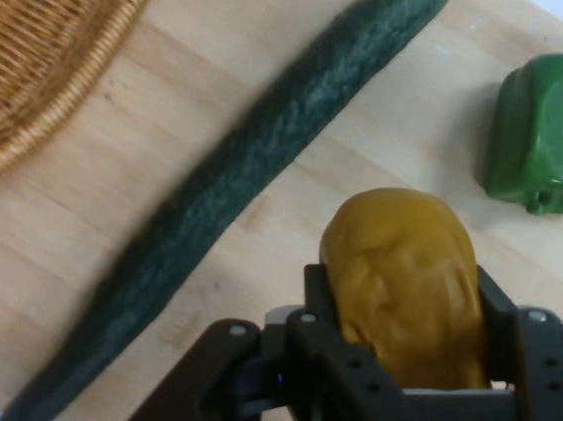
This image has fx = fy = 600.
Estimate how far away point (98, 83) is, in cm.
33.1
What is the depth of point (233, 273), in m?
0.325
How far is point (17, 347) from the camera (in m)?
0.310
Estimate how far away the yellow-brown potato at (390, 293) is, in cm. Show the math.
Physical size: about 3.6 cm
Edge pixels: (335, 300), (477, 282)
Apparent size = sqrt((477 - 335)^2 + (300 - 282)^2) = 143 px
Depth = focal length * physical size / apparent size = 600 * 3.6 / 143 = 15.1 cm
